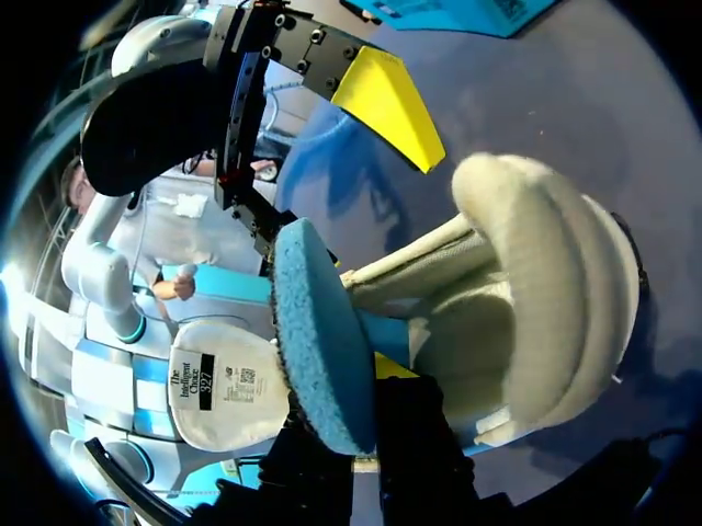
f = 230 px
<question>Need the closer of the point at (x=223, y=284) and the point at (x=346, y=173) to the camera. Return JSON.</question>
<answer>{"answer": "point at (x=346, y=173)"}</answer>
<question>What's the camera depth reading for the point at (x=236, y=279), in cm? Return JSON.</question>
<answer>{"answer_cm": 210.2}</answer>
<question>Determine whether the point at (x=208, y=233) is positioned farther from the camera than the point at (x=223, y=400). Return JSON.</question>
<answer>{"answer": true}</answer>
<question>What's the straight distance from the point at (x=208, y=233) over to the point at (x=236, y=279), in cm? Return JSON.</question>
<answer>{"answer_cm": 167.1}</answer>
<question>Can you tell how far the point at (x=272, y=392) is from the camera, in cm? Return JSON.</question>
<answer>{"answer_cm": 11.4}</answer>
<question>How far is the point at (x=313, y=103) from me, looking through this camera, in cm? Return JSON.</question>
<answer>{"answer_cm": 163.4}</answer>
